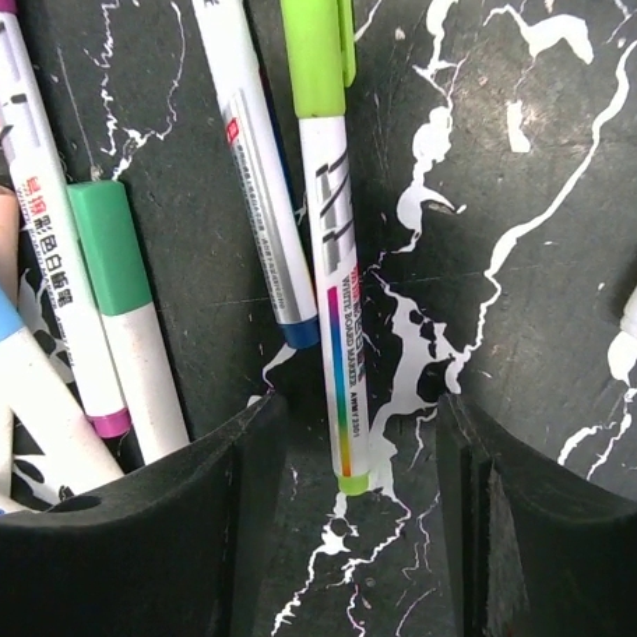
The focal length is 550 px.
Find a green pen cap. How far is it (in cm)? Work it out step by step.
Location: (105, 224)
Edge pixels: (94, 182), (126, 312)
Size in the image = √((126 − 94)² + (312 − 182)²) = 134 px
Physical size ≈ 3.0 cm
Distance from the camera = focal length × physical size ÷ size in the image = 550 × 3.0 ÷ 134 = 12.3 cm
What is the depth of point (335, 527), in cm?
17.2
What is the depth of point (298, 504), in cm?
16.8
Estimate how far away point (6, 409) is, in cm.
14.7
